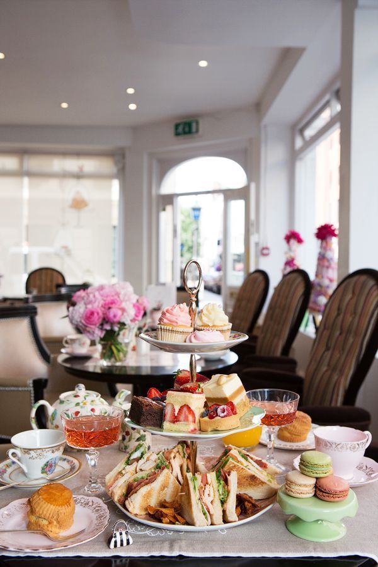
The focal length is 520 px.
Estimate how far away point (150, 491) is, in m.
0.907
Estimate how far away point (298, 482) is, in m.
0.871
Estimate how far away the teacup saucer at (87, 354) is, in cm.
262.9
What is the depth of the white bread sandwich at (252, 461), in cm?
101.6
